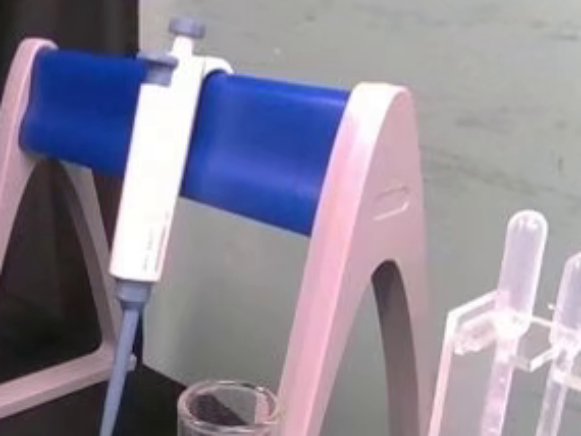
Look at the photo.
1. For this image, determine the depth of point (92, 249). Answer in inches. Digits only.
24.1
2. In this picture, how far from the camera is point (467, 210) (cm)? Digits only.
79.0
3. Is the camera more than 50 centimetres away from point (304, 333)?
No.
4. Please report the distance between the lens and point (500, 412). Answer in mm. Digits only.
364
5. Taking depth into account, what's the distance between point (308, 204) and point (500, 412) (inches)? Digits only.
4.9
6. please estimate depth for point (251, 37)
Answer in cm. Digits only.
90.1
